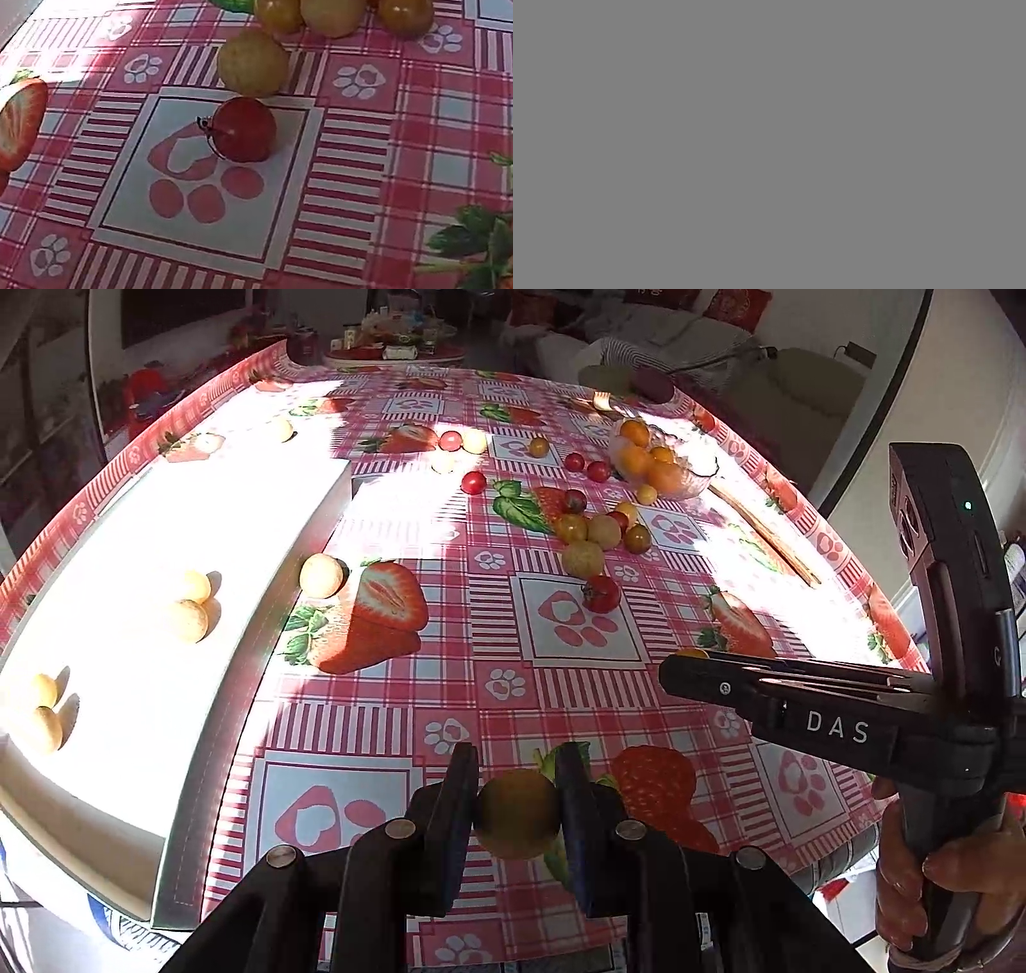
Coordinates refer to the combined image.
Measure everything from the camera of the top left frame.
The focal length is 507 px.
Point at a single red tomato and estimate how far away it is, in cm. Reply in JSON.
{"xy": [242, 129], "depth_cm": 16.7}
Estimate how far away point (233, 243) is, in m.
0.165
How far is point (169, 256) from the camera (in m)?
0.168
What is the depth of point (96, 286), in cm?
17.0
